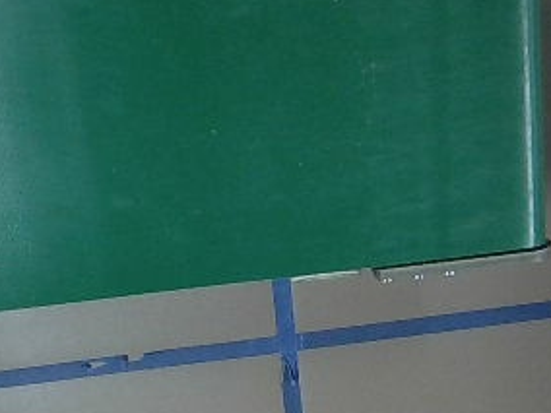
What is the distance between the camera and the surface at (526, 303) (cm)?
49.4 centimeters
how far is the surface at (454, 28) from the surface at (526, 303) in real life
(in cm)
17.6 centimeters
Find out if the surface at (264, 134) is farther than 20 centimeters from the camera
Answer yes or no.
yes
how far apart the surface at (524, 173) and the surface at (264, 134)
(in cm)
11.4 centimeters
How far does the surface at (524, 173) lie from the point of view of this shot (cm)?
40.2 centimeters
